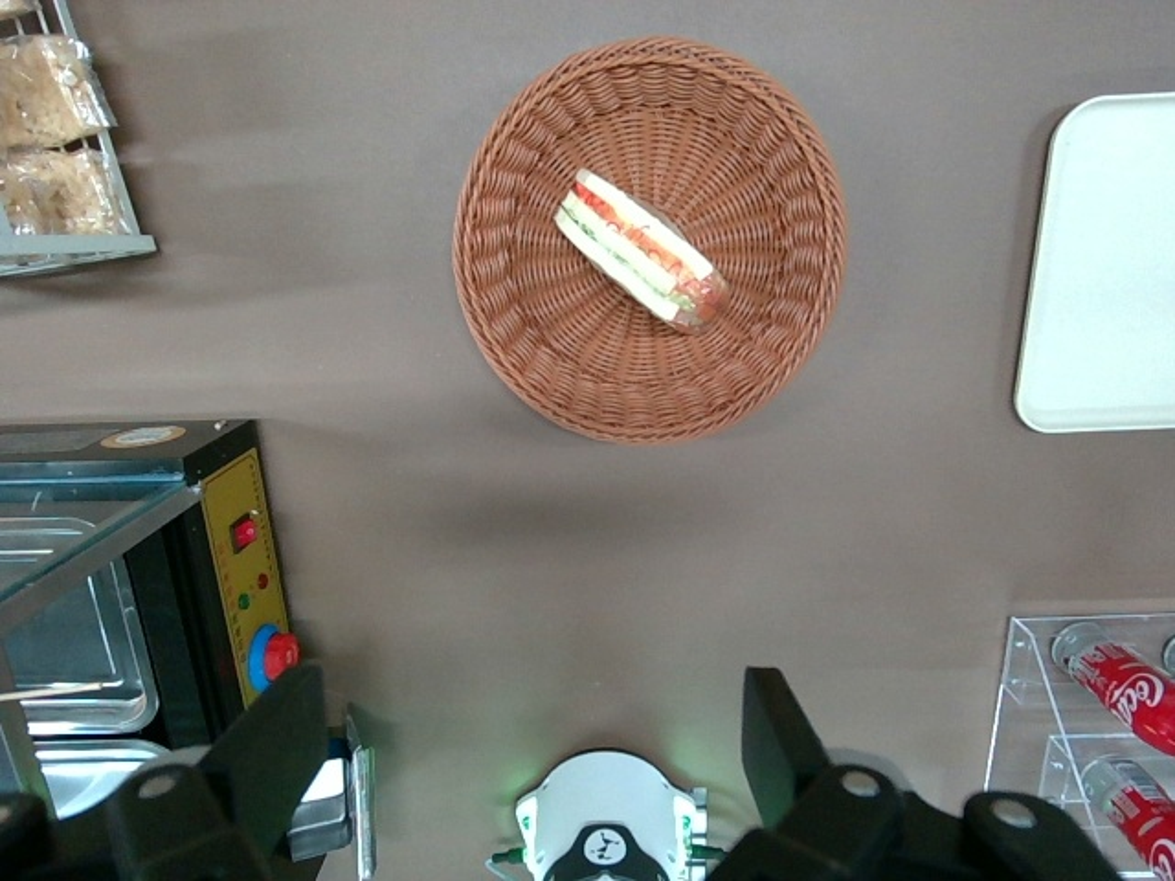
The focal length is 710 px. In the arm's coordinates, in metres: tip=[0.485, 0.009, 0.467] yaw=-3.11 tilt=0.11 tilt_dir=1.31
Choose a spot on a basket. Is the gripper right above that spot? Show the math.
Basket: at (533, 351)
Where the gripper would land: (591, 366)
Gap right in the image ≈ -0.049 m
Gap up in the image ≈ 0.015 m
Image right, in the arm's axes = (cos(yaw), sin(yaw)) = (cos(-3.11), sin(-3.11)) = (-1.000, -0.032)
Image up, in the arm's axes = (-sin(yaw), cos(yaw)) = (0.032, -1.000)
Move = gap right × image right + gap up × image up = -0.049 × (-1.000, -0.032) + 0.015 × (0.032, -1.000) = (0.049, -0.013) m
New position = tip + move = (0.485, 0.009) + (0.049, -0.013) = (0.534, -0.004) m
Distance to move = √(0.049² + (-0.013)²) = 0.051 m
Lined up (within 0.02 m)? 0.051 ≥ 0.02, so no
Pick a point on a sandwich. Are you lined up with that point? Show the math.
Sandwich: at (637, 246)
Where the gripper would land: (591, 366)
Gap right in the image ≈ 0.034 m
Gap up in the image ≈ 0.096 m
Image right, in the arm's axes = (cos(yaw), sin(yaw)) = (cos(-3.11), sin(-3.11)) = (-1.000, -0.032)
Image up, in the arm's axes = (-sin(yaw), cos(yaw)) = (0.032, -1.000)
Move = gap right × image right + gap up × image up = 0.034 × (-1.000, -0.032) + 0.096 × (0.032, -1.000) = (-0.031, -0.097) m
New position = tip + move = (0.485, 0.009) + (-0.031, -0.097) = (0.454, -0.088) m
Distance to move = √((-0.031)² + (-0.097)²) = 0.102 m
Lined up (within 0.02 m)? 0.102 ≥ 0.02, so no
